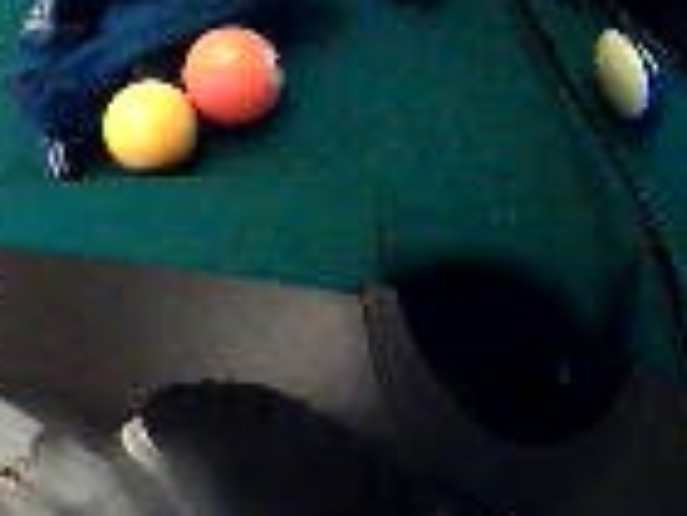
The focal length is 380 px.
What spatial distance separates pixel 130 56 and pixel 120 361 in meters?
0.196

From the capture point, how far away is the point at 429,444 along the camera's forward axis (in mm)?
133

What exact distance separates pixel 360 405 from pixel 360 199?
0.078m

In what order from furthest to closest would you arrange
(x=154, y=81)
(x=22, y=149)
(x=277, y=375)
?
(x=22, y=149)
(x=154, y=81)
(x=277, y=375)

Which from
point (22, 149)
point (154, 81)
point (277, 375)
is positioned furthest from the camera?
point (22, 149)

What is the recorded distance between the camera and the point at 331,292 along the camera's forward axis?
0.501 feet

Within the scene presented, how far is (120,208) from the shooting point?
17.9 cm

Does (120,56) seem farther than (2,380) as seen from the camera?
Yes

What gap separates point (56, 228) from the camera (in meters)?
0.181

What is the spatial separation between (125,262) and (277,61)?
0.147 metres

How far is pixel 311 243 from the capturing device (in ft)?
0.527

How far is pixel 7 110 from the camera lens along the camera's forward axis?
29.9 centimetres

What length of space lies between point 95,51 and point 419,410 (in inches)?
10.97

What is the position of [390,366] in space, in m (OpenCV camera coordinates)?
(0.018, 0.037, 0.142)

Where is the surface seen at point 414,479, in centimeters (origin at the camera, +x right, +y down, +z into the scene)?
(3.1, 7.2, 13.0)

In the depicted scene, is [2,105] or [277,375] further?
[2,105]

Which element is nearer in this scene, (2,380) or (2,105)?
(2,380)

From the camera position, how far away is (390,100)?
0.785ft

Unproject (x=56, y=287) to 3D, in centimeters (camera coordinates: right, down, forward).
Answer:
(-14.9, 1.3, 16.5)

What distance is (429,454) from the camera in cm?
13.2

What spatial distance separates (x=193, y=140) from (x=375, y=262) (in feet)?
0.439

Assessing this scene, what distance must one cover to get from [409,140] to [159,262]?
0.152m

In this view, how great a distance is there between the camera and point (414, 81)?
0.242 meters
